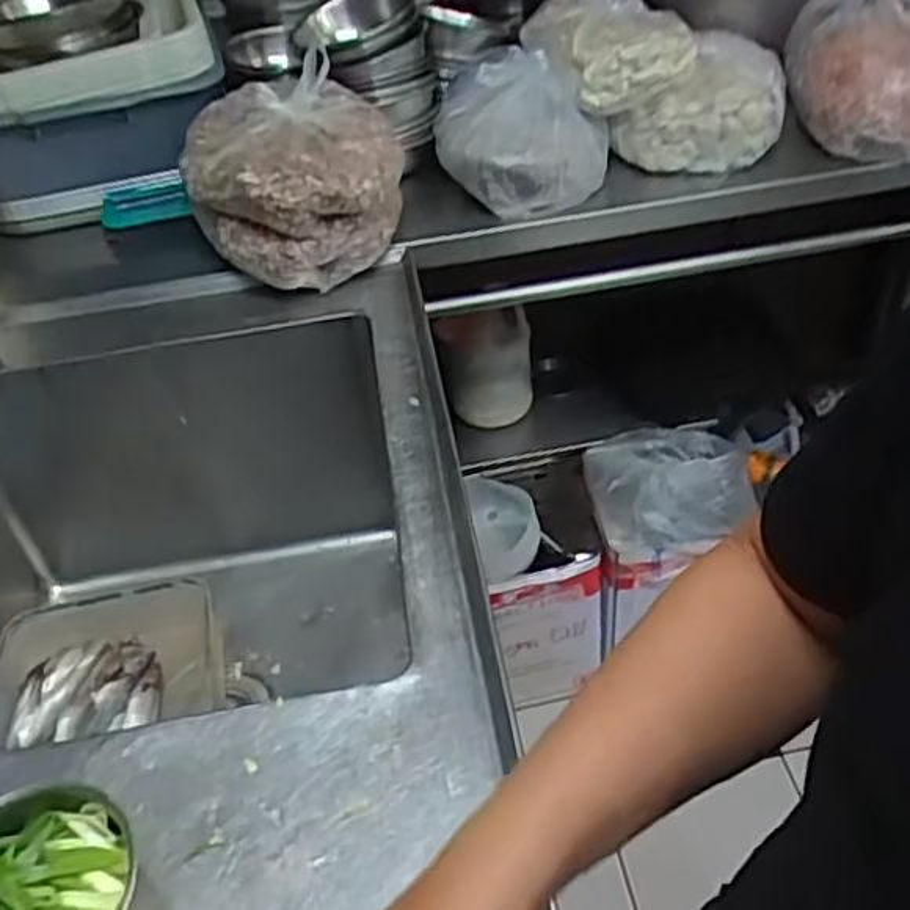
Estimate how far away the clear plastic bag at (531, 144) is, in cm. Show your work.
Opposite edges: (460, 72), (579, 205)
Physical size ~ 22.7 cm
Size in pixels = sqrt((579 - 460)**2 + (205 - 72)**2) = 178 px
Focal length ~ 900 px
Distance from the camera = focal length * physical size / size in pixels = 900 * 22.7 / 178 = 114.8 cm
